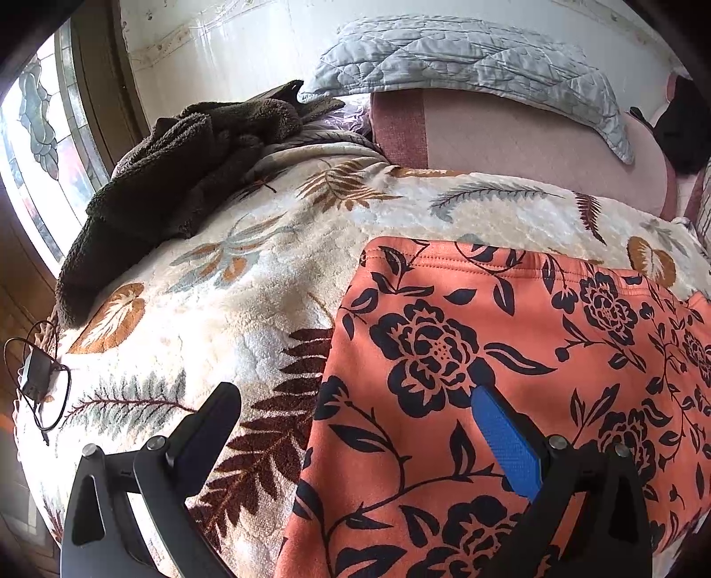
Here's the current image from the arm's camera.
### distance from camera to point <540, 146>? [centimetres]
34.4 cm

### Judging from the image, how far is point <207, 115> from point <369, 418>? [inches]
19.2 in

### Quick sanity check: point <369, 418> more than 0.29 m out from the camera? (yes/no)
no

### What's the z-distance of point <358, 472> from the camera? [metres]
0.111 m

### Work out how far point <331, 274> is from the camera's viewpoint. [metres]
0.244 m

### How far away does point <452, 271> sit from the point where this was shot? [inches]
7.4 in

